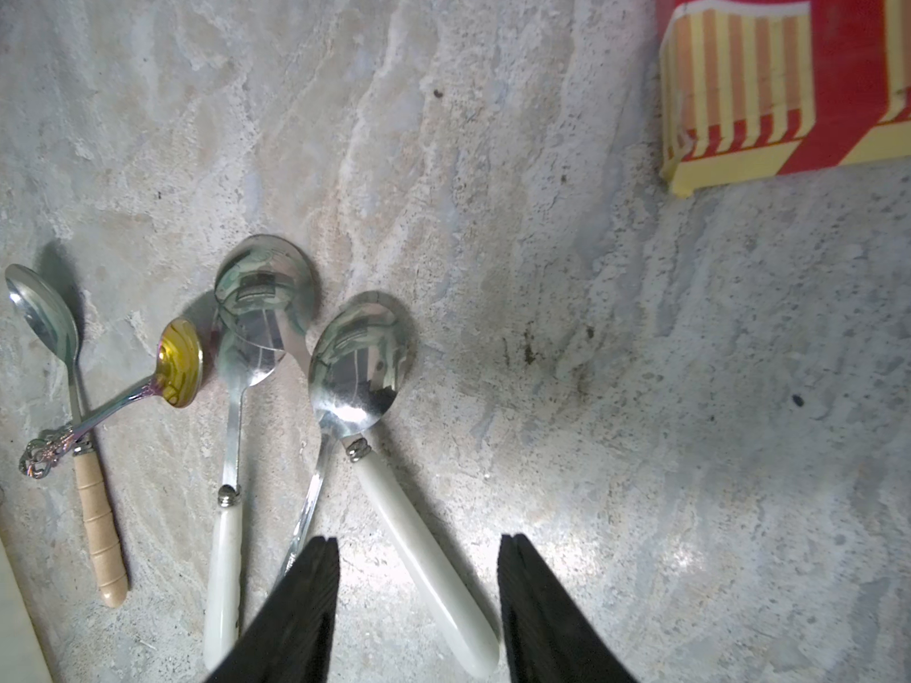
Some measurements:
**Question:** how much up/down does the arm need to go, in the end effector's frame, to face the spoon at pixel (45, 311) straight on
(in millimetres) Return JSON. Use signs: + is up.
**Answer:** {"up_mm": 12}

**Question:** Still short of the spoon at pixel (45, 311) after the jaws advance 300 mm straight ahead? Return JSON.
**Answer:** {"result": false}

**Question:** What is the lateral distance, with direction, from the gripper tips to the spoon at pixel (45, 311)? (in millimetres) Return JSON. Use signs: + is left.
**Answer:** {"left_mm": 185}

